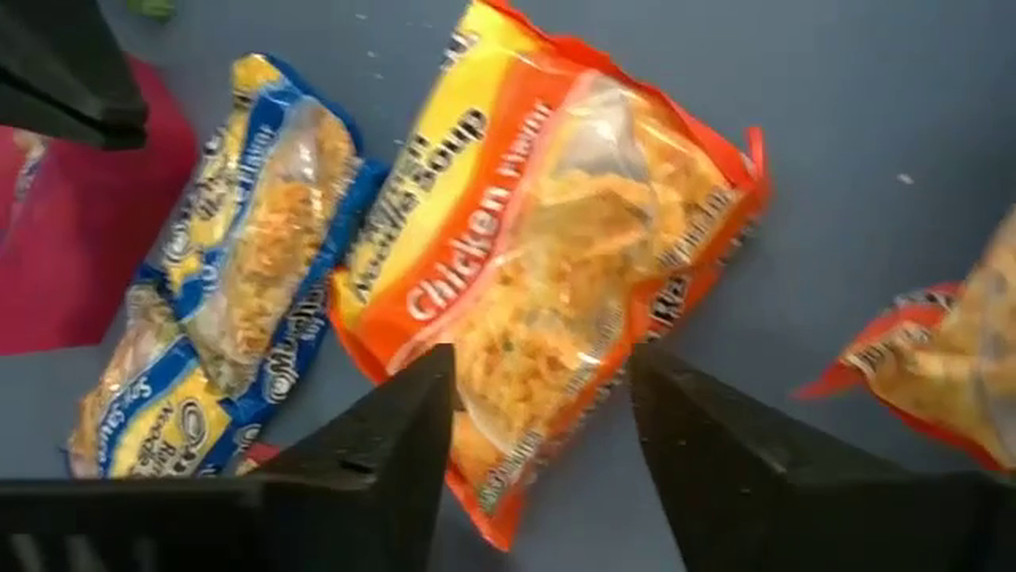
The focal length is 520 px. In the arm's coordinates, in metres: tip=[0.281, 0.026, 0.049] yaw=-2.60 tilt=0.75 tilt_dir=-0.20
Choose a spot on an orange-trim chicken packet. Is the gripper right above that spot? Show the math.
Orange-trim chicken packet: at (554, 272)
Going straight down, the gripper lands at: (611, 365)
Gap right in the picture ≈ -0.012 m
Gap up in the picture ≈ 0.025 m
Picture right, in the arm's axes = (cos(yaw), sin(yaw)) = (cos(-2.60), sin(-2.60)) = (-0.857, -0.516)
Picture up, in the arm's axes = (-sin(yaw), cos(yaw)) = (0.516, -0.857)
Move = gap right * picture right + gap up * picture up = -0.012 * (-0.857, -0.516) + 0.025 * (0.516, -0.857) = (0.023, -0.015) m
Goal = tip + move = (0.281, 0.026) + (0.023, -0.015) = (0.304, 0.011) m
Length of the move = sqrt(0.023^2 + (-0.015)^2) = 0.027 m
Lined up (within 0.02 m)? 0.027 >= 0.02, so no
